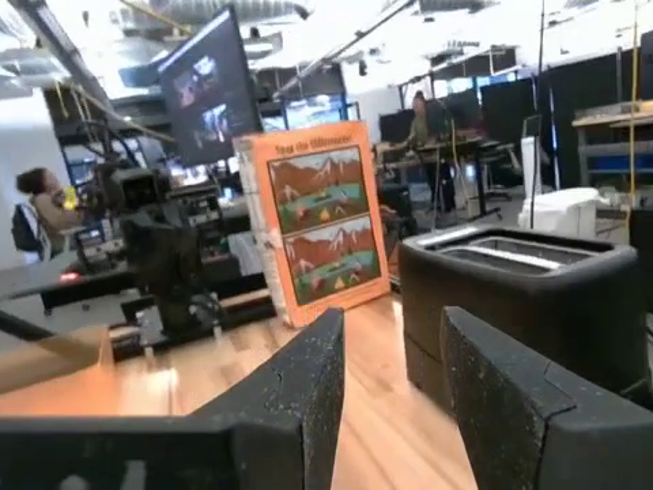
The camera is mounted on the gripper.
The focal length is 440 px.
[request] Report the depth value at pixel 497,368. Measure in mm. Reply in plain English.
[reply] I'd estimate 71 millimeters.
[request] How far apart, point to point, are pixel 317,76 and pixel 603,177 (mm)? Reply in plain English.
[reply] Best guess: 3362 millimeters.
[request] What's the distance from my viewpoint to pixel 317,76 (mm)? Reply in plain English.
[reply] Pixel 317,76 sits about 5361 millimeters away.
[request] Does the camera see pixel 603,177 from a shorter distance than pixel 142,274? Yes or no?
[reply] No.
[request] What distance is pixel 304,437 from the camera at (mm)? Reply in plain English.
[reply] Somewhere near 65 millimeters.
